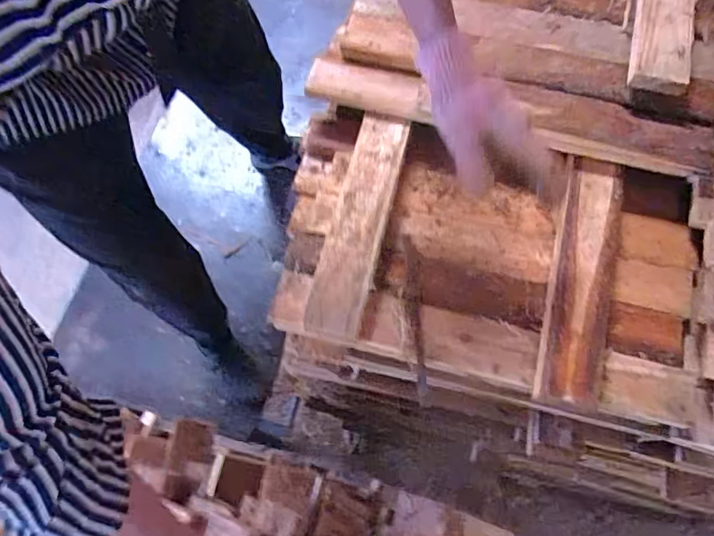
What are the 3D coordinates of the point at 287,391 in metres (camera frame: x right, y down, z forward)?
(-0.235, 0.420, 1.742)

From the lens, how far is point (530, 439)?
2.253ft

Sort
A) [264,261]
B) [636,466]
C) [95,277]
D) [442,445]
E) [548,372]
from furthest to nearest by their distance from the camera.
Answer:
[442,445]
[264,261]
[95,277]
[636,466]
[548,372]

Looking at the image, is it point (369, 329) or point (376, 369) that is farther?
point (376, 369)

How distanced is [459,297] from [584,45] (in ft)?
1.240

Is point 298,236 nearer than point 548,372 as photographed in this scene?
No

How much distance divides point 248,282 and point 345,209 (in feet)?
1.981

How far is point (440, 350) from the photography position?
0.594 meters

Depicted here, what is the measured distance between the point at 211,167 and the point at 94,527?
1.064m

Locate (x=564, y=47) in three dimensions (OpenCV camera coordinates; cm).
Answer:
(27.7, -29.3, 67.5)

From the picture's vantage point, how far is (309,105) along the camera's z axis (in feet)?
4.515

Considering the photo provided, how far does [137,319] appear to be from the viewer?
1.135 metres

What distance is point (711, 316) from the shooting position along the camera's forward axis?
566 mm

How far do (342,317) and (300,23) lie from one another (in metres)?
1.163

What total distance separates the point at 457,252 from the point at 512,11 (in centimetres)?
35.1

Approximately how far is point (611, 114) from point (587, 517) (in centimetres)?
148.6

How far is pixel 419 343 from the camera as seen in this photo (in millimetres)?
594

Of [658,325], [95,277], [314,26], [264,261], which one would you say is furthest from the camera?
[314,26]

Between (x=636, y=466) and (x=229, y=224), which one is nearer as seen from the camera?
(x=636, y=466)

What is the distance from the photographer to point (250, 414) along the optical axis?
3.473 ft

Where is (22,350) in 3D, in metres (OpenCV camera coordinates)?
(-0.183, 0.045, 0.283)

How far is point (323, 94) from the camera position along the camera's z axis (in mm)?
701

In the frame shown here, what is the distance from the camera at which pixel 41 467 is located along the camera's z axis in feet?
0.968
